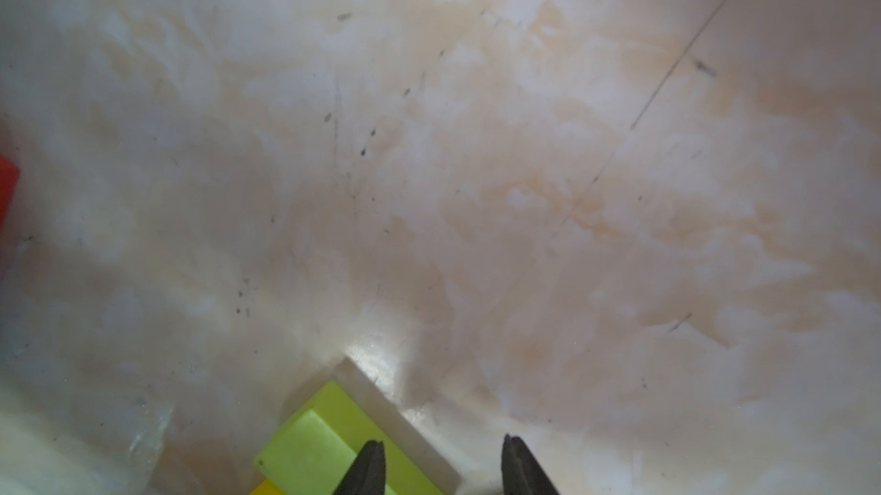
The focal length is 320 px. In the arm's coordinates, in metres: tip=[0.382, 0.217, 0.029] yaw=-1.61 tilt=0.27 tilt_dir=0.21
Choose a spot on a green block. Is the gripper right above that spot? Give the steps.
Green block: at (311, 445)
Spot straight below the gripper: (446, 422)
Offset right in the picture: about -0.040 m
Offset up in the picture: about 0.000 m
Picture right, in the arm's axes = (cos(yaw), sin(yaw)) = (cos(-1.61), sin(-1.61)) = (-0.039, -0.999)
Picture up, in the arm's axes = (-sin(yaw), cos(yaw)) = (0.999, -0.039)
Move = offset right * picture right + offset up * picture up = -0.040 * (-0.039, -0.999) + 0.000 * (0.999, -0.039) = (0.002, 0.040) m
Target = tip + move = (0.382, 0.217) + (0.002, 0.040) = (0.384, 0.257) m
Length of the move = sqrt(0.002^2 + 0.040^2) = 0.040 m
Lined up (within 0.02 m)? 0.040 >= 0.02, so no
